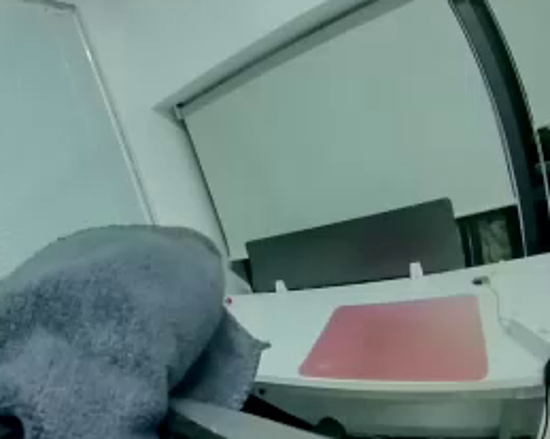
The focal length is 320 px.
**From the camera, how far is point (x=7, y=429)? Tell me briefly.**
The depth is 5.1 cm.

**From the camera, how far is the blue-grey cloth at (x=86, y=363)? Tell me briefly.**
The depth is 6.8 cm.

**From the camera, how far is point (x=75, y=264)? Tell me briefly.**
The depth is 7.7 cm.

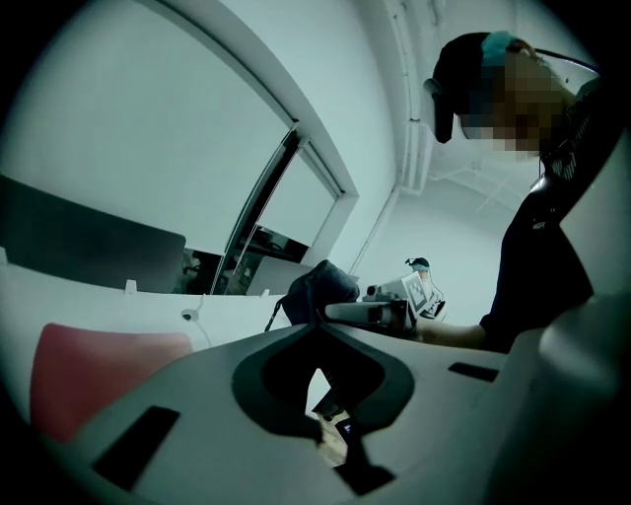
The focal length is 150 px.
**From the camera, how far is the cloth at (x=320, y=287)? Tell me briefly.**
The depth is 20.4 cm.

**From the camera, how far is point (x=375, y=338)? Tell me briefly.**
The depth is 8.0 cm.

**From the camera, how far is point (x=374, y=300)? Tell me briefly.**
The depth is 26.8 cm.

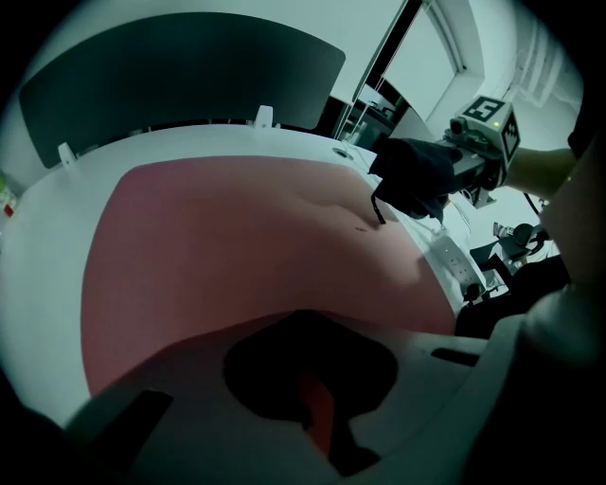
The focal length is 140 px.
**From the camera, how far is the cloth at (x=412, y=175)? Tell me briefly.**
The depth is 14.1 cm.

**From the camera, how far is point (x=194, y=234)? Tell me briefly.**
The depth is 11.2 cm.

**From the camera, how far is point (x=389, y=345)? Tell me briefly.**
The depth is 12.1 cm.

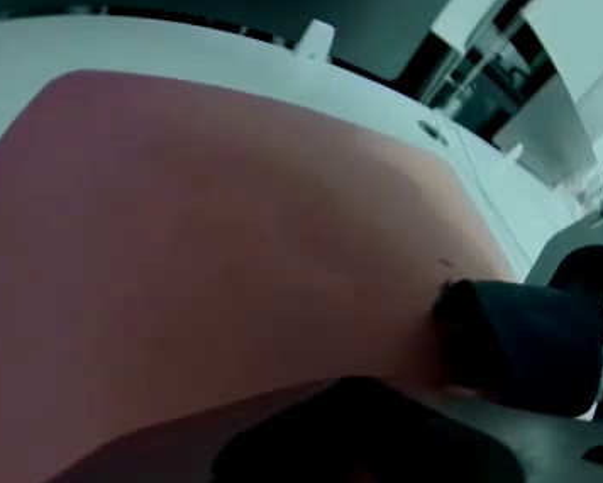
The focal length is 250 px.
**From the camera, how far is the cloth at (x=525, y=341)? Tell me briefly.**
The depth is 8.5 cm.

**From the camera, how far is point (x=229, y=46)? Tell me briefly.**
The depth is 26.1 cm.

**From the camera, how far is point (x=154, y=72)? Tell me briefly.**
The depth is 18.5 cm.

